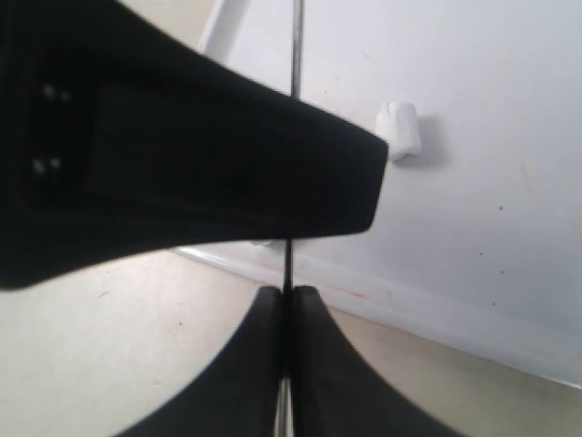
The distance of the bare skewer at (x=296, y=46) from the surface at (x=483, y=353) is about 7.2 inches.
The distance between the camera and the surface at (x=362, y=107) comes out to 9.1 inches.
From the camera's viewpoint, the closer of the surface at (x=484, y=234) and the bare skewer at (x=296, y=46) is the surface at (x=484, y=234).
In camera coordinates, the surface at (x=356, y=45) has a depth of 9.6 inches.
From the surface at (x=501, y=331) to the surface at (x=362, y=107) it is 4.8 inches.
The Euclidean distance from the surface at (x=484, y=234) to the surface at (x=356, y=45) measures 4.8 inches.
The photo places the surface at (x=497, y=63) at a depth of 8.4 inches.
